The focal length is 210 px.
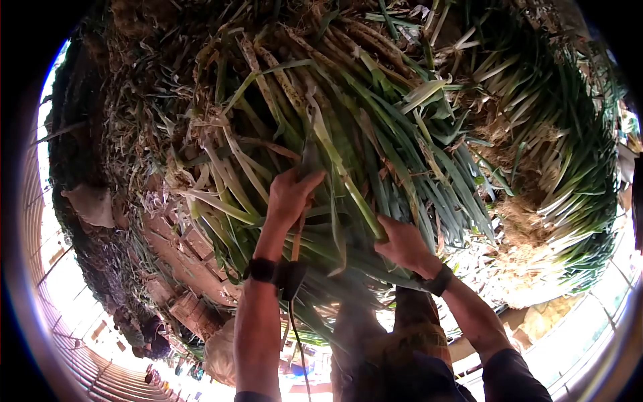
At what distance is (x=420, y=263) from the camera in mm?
342

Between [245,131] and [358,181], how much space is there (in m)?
0.368

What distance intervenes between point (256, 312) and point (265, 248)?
104 millimetres

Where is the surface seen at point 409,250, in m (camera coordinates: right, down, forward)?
(0.135, 0.085, 0.358)

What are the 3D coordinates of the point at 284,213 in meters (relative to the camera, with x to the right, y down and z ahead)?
(-0.084, 0.015, 0.328)

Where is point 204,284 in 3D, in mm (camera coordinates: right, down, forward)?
(-1215, 735, 1514)

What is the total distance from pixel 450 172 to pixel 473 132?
53.4cm

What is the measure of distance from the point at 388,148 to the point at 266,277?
1.298 feet

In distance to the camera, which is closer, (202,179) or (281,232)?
(281,232)

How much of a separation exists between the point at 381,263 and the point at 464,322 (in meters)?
0.341

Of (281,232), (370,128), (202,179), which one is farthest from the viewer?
(202,179)

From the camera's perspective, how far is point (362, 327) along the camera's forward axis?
2.030 ft

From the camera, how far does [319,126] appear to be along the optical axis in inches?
18.33

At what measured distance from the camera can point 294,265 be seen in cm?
32.4

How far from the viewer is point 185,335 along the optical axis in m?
1.710

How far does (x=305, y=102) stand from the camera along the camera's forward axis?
49.5 centimetres

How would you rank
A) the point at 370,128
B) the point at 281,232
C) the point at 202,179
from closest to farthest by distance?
the point at 281,232, the point at 370,128, the point at 202,179

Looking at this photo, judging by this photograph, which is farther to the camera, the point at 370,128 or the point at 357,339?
the point at 357,339

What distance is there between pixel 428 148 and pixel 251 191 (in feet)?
1.676

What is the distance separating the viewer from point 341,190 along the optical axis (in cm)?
44.8

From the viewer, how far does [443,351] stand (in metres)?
0.434

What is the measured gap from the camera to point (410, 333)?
1.750ft
